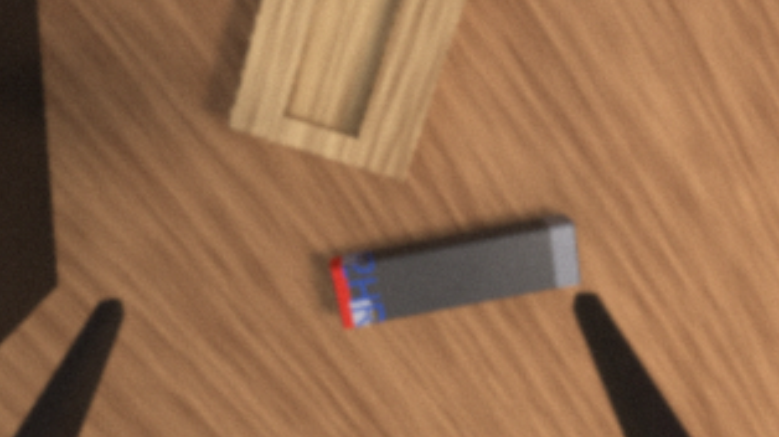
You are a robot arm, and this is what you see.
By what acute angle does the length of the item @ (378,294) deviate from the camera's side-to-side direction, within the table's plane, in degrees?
10 degrees

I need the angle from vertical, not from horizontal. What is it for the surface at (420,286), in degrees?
90 degrees

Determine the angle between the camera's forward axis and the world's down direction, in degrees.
17 degrees

